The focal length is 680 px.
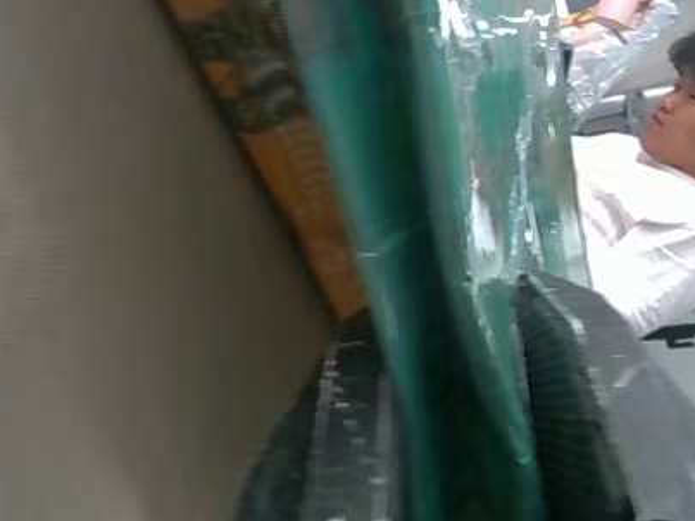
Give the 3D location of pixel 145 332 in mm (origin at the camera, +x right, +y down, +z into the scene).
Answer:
(-32, 12, 112)

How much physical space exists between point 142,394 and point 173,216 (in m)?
0.034

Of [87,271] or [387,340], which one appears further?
[87,271]

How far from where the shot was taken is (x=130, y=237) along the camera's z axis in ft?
0.371

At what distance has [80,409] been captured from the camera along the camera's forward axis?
0.315ft

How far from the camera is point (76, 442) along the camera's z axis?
95 mm

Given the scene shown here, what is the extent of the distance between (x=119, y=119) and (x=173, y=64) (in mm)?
23

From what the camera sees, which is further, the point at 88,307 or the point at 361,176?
the point at 88,307

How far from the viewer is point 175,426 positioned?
115 mm

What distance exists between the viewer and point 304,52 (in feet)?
0.217

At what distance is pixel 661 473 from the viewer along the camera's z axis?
57mm

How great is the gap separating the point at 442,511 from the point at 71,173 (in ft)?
0.235

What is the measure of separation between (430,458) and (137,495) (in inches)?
2.15

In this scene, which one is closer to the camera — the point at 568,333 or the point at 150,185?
the point at 568,333

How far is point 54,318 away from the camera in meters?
0.095

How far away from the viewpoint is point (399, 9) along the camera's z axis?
0.214ft

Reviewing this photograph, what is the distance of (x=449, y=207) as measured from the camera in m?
0.066

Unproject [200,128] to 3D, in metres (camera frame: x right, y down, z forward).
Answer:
(-0.029, -0.026, 0.139)

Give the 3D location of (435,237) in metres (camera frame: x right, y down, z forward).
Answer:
(0.009, -0.002, 0.068)
